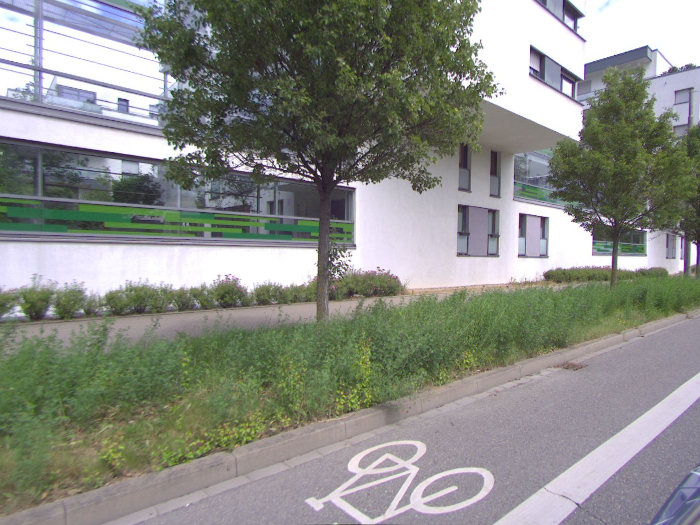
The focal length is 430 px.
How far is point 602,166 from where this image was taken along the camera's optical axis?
12.1 meters

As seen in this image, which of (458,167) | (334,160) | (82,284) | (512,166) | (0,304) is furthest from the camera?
(512,166)

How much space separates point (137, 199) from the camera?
13451 millimetres

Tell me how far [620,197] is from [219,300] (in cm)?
1118

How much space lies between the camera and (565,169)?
507 inches

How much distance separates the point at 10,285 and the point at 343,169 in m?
8.02

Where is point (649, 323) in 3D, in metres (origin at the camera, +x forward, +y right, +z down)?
(9.39, 6.52, 1.29)

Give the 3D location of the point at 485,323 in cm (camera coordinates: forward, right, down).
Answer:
(638, 199, 86)

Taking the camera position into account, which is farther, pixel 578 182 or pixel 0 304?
pixel 578 182

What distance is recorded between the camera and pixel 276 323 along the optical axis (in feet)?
26.9

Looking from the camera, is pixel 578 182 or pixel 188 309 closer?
pixel 188 309

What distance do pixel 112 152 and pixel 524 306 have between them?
978 cm

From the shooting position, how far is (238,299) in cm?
1114

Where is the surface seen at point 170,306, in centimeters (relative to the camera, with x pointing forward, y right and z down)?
(1015, -415, 98)

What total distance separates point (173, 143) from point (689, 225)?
2398cm

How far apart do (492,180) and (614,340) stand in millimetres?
14609

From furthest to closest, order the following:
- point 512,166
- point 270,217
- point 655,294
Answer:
point 512,166 > point 270,217 > point 655,294

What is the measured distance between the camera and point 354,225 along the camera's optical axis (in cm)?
1557

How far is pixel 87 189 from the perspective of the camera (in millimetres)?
11501

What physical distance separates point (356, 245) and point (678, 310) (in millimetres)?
9623

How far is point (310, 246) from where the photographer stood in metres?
14.2

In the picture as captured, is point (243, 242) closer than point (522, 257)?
Yes

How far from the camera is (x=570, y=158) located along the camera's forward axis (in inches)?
513
